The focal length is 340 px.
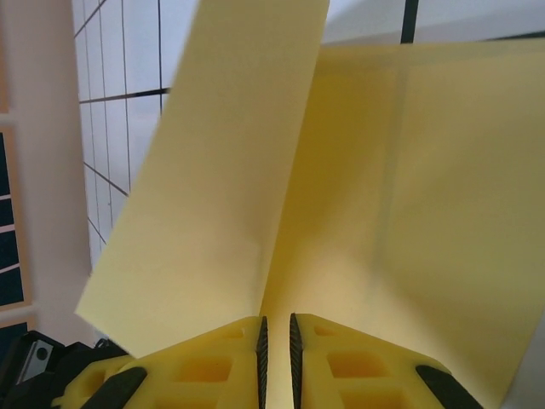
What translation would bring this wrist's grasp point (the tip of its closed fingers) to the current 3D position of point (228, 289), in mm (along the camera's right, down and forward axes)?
(-17, -7, 21)

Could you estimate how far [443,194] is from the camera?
87 mm

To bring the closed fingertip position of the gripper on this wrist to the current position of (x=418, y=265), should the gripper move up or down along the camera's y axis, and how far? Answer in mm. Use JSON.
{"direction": "up", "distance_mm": 18}

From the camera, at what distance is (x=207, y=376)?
0.071 m

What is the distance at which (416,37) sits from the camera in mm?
89

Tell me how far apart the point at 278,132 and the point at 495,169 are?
0.057 meters

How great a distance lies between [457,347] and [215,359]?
6.4cm

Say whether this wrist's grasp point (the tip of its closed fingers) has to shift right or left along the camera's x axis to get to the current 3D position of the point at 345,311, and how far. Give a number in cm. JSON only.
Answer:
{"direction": "right", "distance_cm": 2.4}

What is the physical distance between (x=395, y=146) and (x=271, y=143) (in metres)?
0.036

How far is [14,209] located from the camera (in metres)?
0.573

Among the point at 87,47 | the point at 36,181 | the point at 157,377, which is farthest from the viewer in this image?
the point at 36,181

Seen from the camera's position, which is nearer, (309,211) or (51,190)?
(309,211)

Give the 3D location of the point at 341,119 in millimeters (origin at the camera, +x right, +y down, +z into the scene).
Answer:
(23, -30, 112)

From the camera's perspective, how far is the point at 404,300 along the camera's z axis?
10.0cm

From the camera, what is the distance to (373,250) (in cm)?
10.7

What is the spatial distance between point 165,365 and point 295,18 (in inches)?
3.59

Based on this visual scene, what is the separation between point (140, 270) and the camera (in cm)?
11.3

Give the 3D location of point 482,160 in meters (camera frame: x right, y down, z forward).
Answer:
(0.050, -0.011, 0.079)

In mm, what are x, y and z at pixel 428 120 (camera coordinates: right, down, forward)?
(41, -23, 88)

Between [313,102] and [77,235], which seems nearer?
[313,102]

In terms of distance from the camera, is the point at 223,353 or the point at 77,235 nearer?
the point at 223,353

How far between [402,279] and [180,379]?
6.7 cm

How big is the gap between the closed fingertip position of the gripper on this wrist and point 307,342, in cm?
2.2

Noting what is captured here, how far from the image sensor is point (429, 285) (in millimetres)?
93

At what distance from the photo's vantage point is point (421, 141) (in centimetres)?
9.1

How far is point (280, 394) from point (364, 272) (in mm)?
87

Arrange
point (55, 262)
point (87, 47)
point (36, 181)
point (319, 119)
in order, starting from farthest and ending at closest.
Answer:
point (55, 262)
point (36, 181)
point (87, 47)
point (319, 119)
